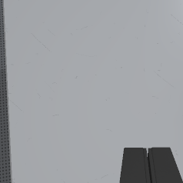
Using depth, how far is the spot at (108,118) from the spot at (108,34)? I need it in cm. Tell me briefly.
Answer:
9.0 centimetres
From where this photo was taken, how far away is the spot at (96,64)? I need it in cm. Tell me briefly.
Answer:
Roughly 27.4 centimetres.
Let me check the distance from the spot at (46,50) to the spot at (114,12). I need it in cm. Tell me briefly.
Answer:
Roughly 8.5 centimetres in a straight line.
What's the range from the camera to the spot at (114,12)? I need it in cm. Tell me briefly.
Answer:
28.5 centimetres.
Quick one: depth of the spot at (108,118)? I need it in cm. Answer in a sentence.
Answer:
Its depth is about 26.1 centimetres.
